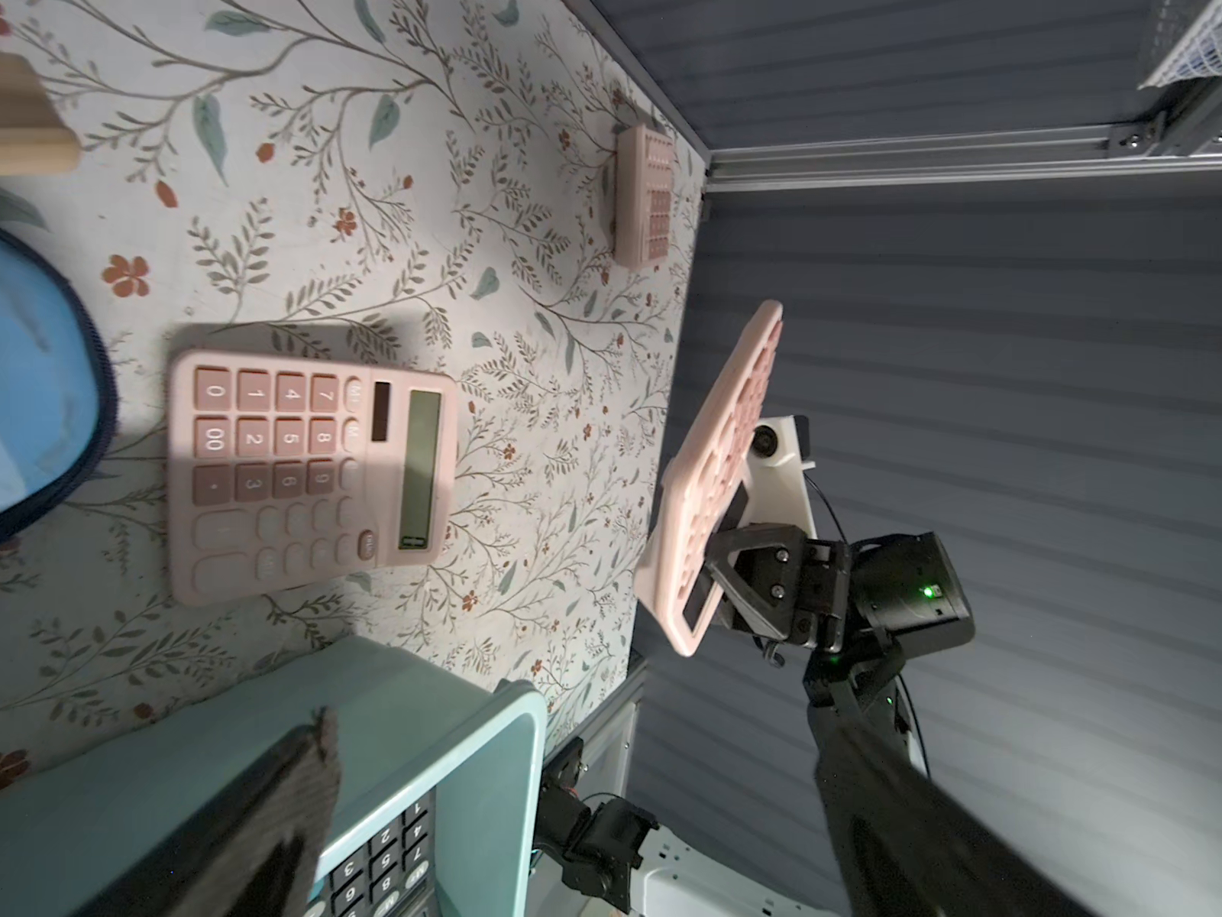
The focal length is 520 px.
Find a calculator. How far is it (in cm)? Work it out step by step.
Location: (309, 475)
Edges: (310, 581), (313, 360)
Size in pixels = √((313 - 310)² + (581 - 360)²) = 221 px
Real size ≈ 11.7 cm
Depth = focal length · real size / size in pixels = 520 · 11.7 / 221 = 27.5 cm
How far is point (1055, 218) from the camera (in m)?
0.554
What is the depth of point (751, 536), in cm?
29.5
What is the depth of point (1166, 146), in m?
0.479
